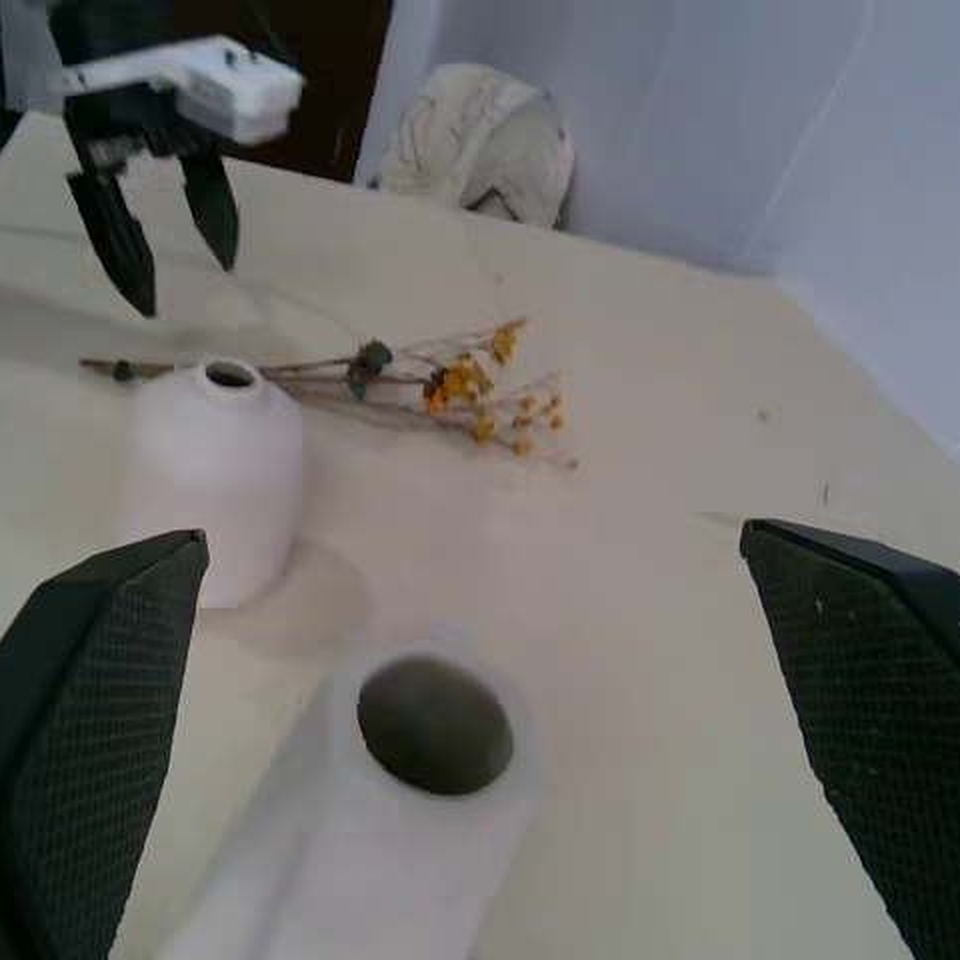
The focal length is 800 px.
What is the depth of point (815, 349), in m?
0.788
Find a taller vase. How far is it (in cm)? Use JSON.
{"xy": [393, 803], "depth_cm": 13.3}
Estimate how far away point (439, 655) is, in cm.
16.0
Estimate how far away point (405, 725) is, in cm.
16.1
